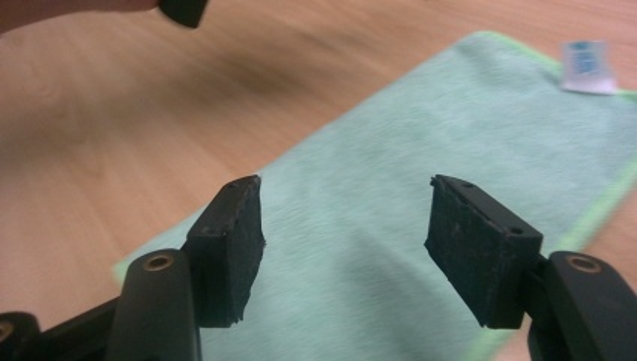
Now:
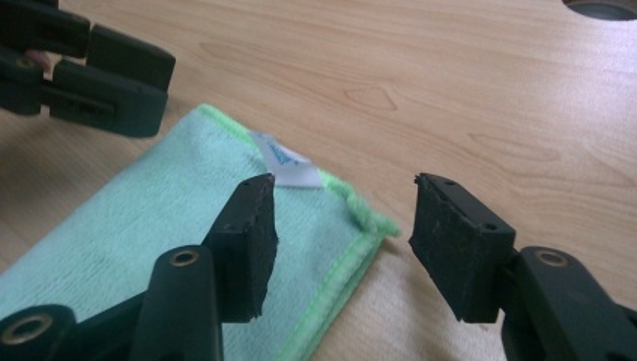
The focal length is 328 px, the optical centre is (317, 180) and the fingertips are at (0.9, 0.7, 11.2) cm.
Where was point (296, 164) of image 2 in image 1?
[597, 73]
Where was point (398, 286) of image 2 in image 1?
out of view
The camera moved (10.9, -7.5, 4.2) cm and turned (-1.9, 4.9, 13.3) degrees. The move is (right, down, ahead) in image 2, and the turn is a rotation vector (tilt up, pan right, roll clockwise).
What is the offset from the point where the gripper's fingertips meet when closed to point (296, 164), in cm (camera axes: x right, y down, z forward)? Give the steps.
Match in image 1: (597, 73)
Lens distortion: small
With the camera's turn undone = (597, 73) rotated by (1.9, -4.9, -13.3) degrees = (524, 12)
Disparity in x = 524 − 296 = 228 px
Pixels from centre = 524 − 317 = 207 px
Depth = (focal length × move right − pixels from centre × move ahead) / disparity = (328 × 10.9 − 207 × 4.2) / 228 = (3575.2 − 869.4) / 228 = 2705.8 / 228 = 11.9 cm
Right of the camera = (x − centre x) × depth / focal length = (296 − 317) × 11.9 / 328 = -0.8 cm
Down from the camera = (y − centre y) × depth / focal length = (164 − 180) × 11.9 / 328 = -0.6 cm
From the fingertips = (right, down, depth) − fingertips = (-0.8, -0.6, 11.9) − (0.9, 0.7, 11.2) = (-1.7, -1.3, 0.7) cm
Between the fingers? maybe
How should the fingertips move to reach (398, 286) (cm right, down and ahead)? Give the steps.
Match in image 1: out of view, so can't triangulate
Depth by eye ≈ 11.8 cm
Right of the camera = (x − centre x) × depth / focal length = (398 − 317) × 11.8 / 328 = 2.9 cm
Down from the camera = (y − centre y) × depth / focal length = (286 − 180) × 11.8 / 328 = 3.8 cm
From the fingertips = (right, down, depth) − fingertips = (2.9, 3.8, 11.8) − (0.9, 0.7, 11.2) = (2.0, 3.1, 0.6) cm
Between the fingers? no
